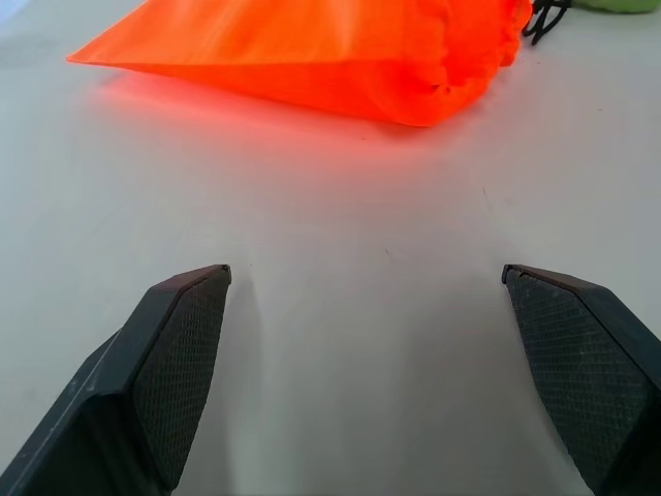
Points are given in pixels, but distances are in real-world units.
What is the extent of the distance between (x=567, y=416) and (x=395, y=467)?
1.34 inches

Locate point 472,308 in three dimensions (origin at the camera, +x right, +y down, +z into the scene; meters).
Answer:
(0.036, 0.015, 0.101)

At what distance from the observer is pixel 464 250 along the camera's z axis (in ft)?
0.373

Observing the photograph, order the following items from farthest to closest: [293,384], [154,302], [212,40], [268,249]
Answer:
[212,40] → [268,249] → [293,384] → [154,302]

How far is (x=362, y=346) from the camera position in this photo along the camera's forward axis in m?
0.099

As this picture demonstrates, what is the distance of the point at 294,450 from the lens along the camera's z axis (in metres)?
0.086

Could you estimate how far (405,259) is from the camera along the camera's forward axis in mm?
113

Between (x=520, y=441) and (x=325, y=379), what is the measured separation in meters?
0.042

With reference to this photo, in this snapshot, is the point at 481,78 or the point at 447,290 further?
the point at 481,78

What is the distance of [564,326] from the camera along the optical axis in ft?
0.249

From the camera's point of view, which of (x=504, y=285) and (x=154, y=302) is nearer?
(x=154, y=302)

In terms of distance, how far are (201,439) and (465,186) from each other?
102 mm

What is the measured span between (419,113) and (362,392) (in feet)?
0.311

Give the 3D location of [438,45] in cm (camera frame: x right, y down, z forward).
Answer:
(3.5, -6.4, 12.9)

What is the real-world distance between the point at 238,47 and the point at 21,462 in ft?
0.479

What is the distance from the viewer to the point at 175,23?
0.591 feet

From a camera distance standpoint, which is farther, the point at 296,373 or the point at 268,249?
the point at 268,249

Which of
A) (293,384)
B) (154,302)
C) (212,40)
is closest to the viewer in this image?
(154,302)

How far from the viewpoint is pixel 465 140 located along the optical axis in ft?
0.469

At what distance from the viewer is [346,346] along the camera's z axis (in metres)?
0.099

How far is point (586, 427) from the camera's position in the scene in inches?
2.70

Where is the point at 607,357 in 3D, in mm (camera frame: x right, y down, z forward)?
(44, 17, 64)
